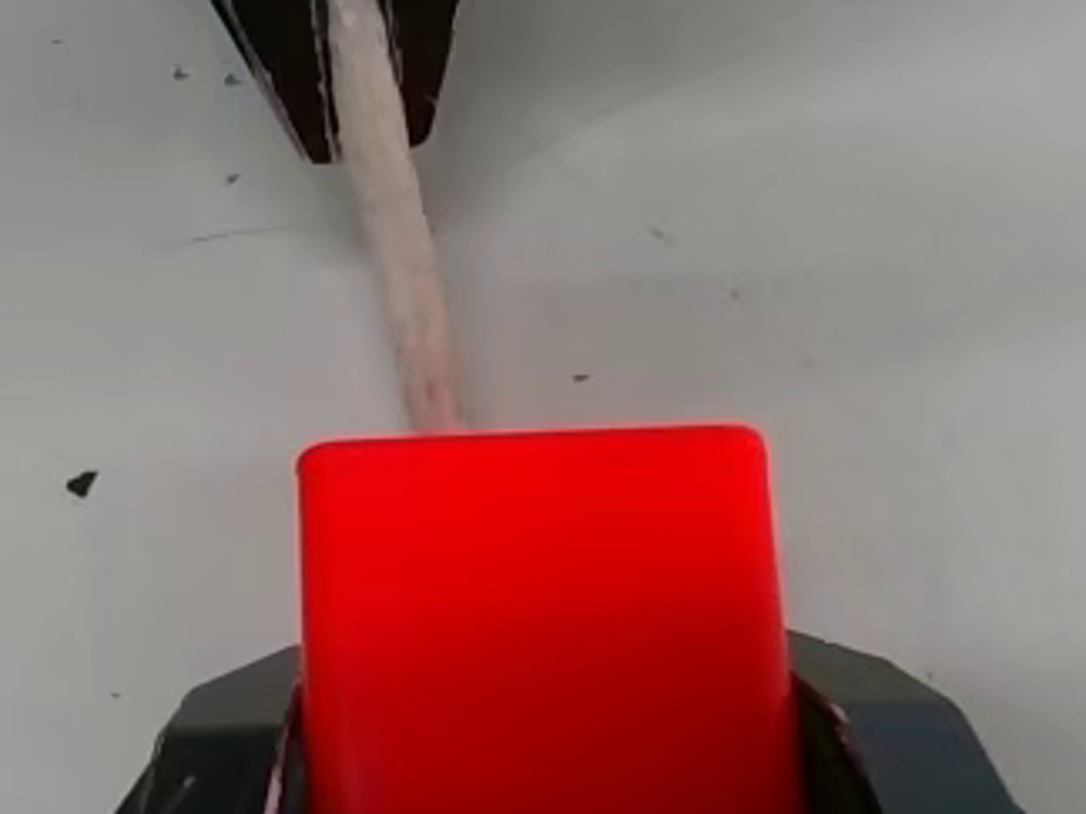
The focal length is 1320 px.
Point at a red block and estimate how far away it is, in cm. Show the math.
Pixel: (548, 664)
Opposite edges: (302, 692), (787, 662)
Size in pixels = √((787 - 302)² + (692 - 662)²) = 486 px
Real size ≈ 2.9 cm
Distance from the camera = focal length · real size / size in pixels = 1320 · 2.9 / 486 = 7.9 cm
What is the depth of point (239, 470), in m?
0.108
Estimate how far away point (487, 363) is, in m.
0.111
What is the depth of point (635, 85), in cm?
12.0
